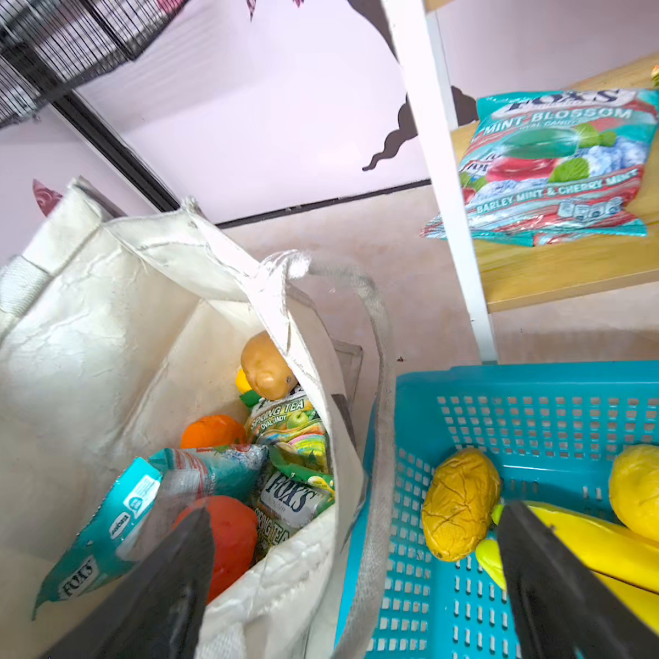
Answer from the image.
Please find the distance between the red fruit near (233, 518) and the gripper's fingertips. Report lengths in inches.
8.9 inches
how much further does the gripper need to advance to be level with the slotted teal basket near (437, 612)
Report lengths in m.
0.099 meters
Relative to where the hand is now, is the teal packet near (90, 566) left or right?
left
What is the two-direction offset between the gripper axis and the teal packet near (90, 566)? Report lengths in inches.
left by 7.3 inches, then down by 7.1 inches
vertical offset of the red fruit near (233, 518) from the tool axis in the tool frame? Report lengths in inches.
down by 6.6 inches
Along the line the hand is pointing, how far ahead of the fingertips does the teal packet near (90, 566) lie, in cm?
9.9 centimeters
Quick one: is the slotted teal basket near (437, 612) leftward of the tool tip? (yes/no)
no
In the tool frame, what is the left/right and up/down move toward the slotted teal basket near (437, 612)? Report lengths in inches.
right by 2.7 inches, then down by 9.6 inches
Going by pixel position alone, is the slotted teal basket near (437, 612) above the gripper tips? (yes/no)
no
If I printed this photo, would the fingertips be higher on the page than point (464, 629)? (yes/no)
yes
